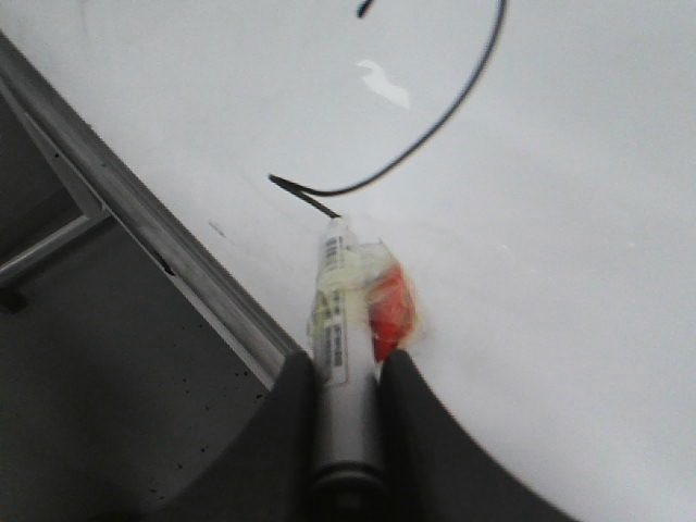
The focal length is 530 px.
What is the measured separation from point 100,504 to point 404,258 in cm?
107.2

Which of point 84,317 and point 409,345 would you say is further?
point 84,317

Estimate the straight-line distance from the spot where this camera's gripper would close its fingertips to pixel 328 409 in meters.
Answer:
0.022

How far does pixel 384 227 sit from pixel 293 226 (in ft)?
0.140

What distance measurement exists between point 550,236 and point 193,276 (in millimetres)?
159

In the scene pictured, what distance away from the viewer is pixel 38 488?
1026mm

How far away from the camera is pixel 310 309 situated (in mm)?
218

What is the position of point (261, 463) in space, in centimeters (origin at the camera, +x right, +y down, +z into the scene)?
(-1.2, 2.9, 7.4)

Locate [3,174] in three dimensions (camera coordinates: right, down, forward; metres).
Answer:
(-0.695, -0.150, 1.072)

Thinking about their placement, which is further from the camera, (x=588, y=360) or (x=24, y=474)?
(x=24, y=474)

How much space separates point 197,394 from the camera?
1131 mm

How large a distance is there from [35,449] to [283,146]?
44.32 inches

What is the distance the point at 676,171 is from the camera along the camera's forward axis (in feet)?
0.479

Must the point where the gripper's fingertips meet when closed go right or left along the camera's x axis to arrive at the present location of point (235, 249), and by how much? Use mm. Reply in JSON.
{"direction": "left", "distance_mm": 53}

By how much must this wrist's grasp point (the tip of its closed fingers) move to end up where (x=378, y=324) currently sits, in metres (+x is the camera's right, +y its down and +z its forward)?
(0.006, -0.014, 0.011)

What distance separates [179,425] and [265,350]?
975 mm

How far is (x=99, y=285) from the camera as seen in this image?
1252 mm

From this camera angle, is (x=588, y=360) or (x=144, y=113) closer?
(x=588, y=360)

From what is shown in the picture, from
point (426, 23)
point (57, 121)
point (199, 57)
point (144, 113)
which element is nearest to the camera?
point (426, 23)

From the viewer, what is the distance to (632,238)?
0.153 meters

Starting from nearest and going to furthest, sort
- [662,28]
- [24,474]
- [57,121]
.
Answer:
[662,28] → [57,121] → [24,474]

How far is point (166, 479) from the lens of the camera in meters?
1.042

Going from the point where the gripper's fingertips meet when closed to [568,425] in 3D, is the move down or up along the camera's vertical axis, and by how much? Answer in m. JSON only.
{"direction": "down", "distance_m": 0.023}

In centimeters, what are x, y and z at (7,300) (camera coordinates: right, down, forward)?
(-77.3, 11.4, 120.3)

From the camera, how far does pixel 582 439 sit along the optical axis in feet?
0.547

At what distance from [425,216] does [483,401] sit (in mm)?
66

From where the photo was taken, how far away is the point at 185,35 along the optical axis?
0.785 ft
